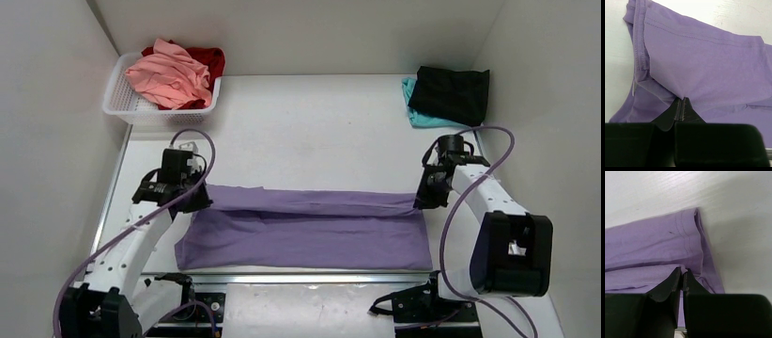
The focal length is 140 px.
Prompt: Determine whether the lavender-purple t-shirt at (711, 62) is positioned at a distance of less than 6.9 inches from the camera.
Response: No.

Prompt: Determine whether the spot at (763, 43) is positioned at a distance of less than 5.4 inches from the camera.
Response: No.

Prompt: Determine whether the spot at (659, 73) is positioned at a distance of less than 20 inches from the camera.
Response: Yes.

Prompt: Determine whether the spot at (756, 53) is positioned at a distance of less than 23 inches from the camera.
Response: Yes.

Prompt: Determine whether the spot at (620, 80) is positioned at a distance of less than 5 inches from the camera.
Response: No.

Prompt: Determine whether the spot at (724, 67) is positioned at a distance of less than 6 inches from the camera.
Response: No.

